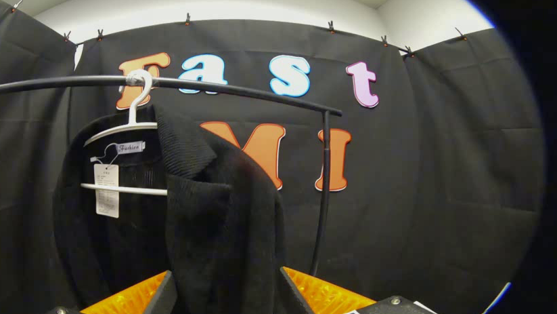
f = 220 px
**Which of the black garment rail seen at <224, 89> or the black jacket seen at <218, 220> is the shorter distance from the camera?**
the black jacket

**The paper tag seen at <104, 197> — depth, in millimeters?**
250 mm

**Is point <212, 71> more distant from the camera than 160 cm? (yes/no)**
no

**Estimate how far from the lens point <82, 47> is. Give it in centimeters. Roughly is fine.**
78 cm

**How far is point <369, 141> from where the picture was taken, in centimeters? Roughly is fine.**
104 cm

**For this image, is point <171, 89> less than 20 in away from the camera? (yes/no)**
no

